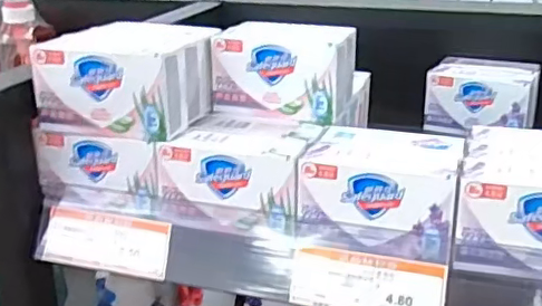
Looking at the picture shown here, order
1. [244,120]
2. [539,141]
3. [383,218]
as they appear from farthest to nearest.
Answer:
[244,120], [539,141], [383,218]

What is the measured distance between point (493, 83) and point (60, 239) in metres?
0.414

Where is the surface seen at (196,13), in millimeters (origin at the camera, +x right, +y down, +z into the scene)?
(-86, -161, 731)

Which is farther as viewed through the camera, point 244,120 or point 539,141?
point 244,120

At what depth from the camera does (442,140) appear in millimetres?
435

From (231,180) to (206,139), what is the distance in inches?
1.33

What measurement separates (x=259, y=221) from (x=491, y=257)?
0.148 m

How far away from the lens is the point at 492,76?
0.611m

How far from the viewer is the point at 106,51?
1.395ft

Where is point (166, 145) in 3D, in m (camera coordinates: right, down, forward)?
(-0.070, -0.005, 0.427)

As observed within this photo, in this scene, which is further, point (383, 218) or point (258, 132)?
point (258, 132)

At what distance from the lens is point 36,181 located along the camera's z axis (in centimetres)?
46.7

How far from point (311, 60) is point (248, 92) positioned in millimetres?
57

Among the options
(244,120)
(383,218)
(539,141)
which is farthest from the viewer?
(244,120)

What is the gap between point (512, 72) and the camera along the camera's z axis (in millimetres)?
619

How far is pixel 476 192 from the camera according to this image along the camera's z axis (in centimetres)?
37.2

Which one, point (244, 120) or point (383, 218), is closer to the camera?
point (383, 218)

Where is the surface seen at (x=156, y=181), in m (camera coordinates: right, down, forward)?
(-0.079, 0.019, 0.440)

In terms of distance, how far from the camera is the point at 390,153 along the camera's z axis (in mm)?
411

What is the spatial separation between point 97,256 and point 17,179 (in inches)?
3.16

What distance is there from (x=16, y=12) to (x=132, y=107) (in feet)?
1.476

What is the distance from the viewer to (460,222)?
38.2 cm

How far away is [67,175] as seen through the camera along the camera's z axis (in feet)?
1.518
